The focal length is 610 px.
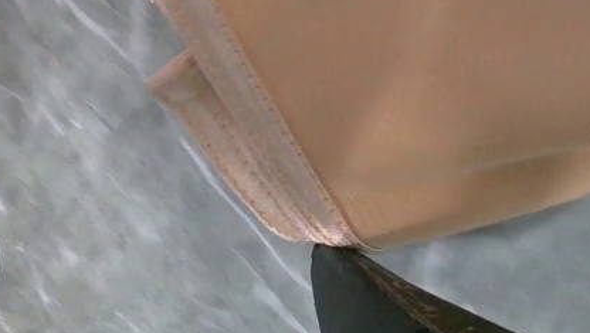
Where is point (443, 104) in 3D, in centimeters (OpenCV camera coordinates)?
(2.4, -1.0, 10.9)

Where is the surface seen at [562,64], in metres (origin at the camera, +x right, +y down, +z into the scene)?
(0.040, -0.016, 0.103)

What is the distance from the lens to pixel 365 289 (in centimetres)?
11.1

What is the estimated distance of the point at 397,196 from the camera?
0.404ft

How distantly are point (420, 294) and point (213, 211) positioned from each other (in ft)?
0.21

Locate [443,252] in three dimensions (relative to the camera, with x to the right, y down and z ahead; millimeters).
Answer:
(32, 19, 146)

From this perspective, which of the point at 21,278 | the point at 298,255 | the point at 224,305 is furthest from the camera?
the point at 21,278

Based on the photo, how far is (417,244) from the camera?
14.6cm

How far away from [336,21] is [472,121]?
0.093 ft

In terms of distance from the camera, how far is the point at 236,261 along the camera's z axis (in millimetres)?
167

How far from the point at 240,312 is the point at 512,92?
10.5 cm

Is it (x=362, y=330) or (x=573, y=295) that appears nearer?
(x=362, y=330)

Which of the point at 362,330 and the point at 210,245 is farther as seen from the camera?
the point at 210,245

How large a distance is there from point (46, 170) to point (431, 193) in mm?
105

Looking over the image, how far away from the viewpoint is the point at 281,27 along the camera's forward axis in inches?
4.19

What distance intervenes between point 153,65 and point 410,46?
58 mm

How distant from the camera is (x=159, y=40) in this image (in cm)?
13.0

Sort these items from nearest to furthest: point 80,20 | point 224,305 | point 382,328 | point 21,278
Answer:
point 382,328 → point 80,20 → point 224,305 → point 21,278

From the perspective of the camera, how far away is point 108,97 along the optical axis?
0.471ft

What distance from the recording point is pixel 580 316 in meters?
0.15

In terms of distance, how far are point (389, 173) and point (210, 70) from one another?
1.51 inches

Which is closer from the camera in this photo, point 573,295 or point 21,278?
point 573,295

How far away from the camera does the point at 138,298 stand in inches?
7.54
